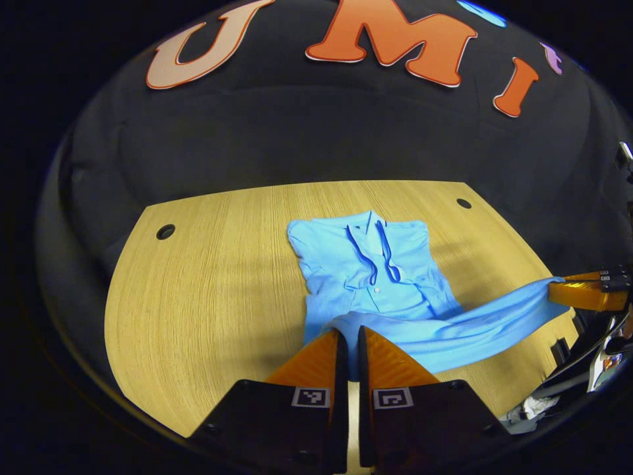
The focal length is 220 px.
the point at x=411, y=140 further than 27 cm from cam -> Yes
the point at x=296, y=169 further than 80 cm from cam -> No
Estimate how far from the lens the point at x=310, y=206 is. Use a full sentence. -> The point at x=310, y=206 appears at a camera distance of 53.4 cm.
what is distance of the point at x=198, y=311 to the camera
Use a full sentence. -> The point at x=198, y=311 has a depth from the camera of 31.0 cm.
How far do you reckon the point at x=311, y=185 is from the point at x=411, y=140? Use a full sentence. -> Going straight from the point at x=311, y=185 to the point at x=411, y=140 covers 32.0 cm.
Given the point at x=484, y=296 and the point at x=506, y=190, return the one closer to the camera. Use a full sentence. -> In the comparison between the point at x=484, y=296 and the point at x=506, y=190, the closer to the camera is the point at x=484, y=296.
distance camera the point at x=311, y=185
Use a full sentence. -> In this image, the depth of the point at x=311, y=185 is roughly 61.1 cm.
